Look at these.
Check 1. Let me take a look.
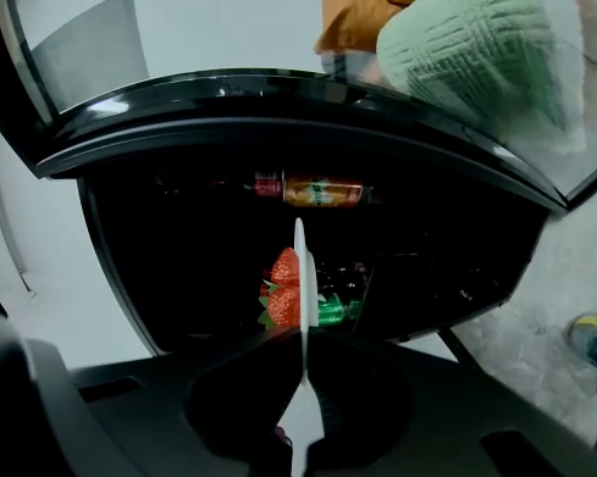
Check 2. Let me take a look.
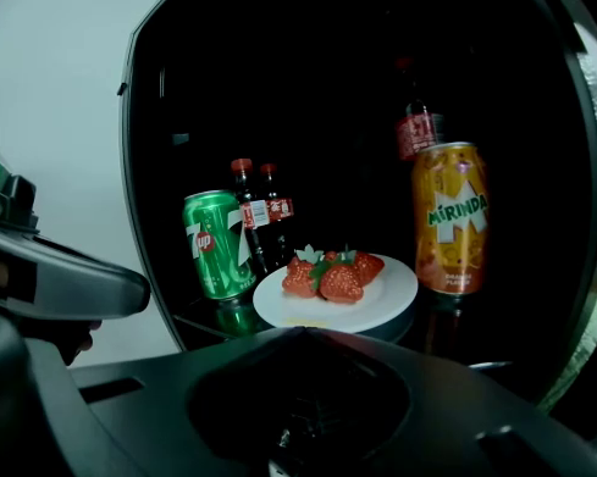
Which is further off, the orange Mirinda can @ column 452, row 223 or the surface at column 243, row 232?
surface at column 243, row 232
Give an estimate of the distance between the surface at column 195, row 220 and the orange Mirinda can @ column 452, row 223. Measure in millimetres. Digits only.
214
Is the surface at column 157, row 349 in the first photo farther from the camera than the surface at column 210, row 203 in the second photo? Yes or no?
Yes.
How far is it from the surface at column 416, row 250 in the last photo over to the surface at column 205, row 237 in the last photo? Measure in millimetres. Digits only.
194
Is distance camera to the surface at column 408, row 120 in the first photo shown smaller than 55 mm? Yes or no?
No.
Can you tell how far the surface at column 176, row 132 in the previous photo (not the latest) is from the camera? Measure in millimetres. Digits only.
98
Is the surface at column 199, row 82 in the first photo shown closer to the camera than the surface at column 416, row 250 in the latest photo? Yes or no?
Yes.
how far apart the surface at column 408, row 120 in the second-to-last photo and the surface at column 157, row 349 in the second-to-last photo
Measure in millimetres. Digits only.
461
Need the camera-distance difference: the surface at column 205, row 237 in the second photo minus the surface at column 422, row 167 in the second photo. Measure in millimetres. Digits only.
58
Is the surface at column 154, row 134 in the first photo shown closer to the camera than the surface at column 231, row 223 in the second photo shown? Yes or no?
Yes.
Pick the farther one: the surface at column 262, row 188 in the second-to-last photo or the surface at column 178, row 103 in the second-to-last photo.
surface at column 262, row 188 in the second-to-last photo
